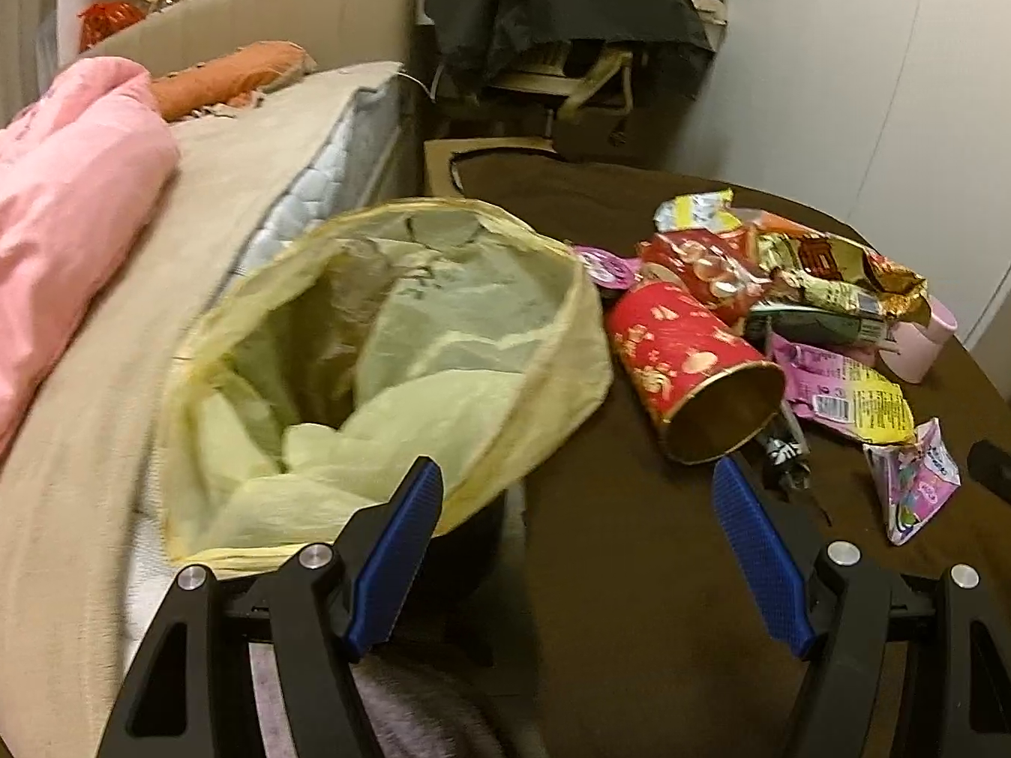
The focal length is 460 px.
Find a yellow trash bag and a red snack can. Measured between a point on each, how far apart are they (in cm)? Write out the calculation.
Yellow trash bag: pixel (412, 329), depth ≈ 26.5 cm
Red snack can: pixel (657, 349), depth ≈ 21.1 cm
Difference across the image ≈ 13.7 cm
Depth difference = 26.5 - 21.1 = 5.4 cm
Total distance = √(difference across the image² + depth difference²) = √(13.7² + 5.4²) = 14.7 cm
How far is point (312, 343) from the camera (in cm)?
30.9
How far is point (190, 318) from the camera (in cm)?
24.2
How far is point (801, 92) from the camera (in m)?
0.890
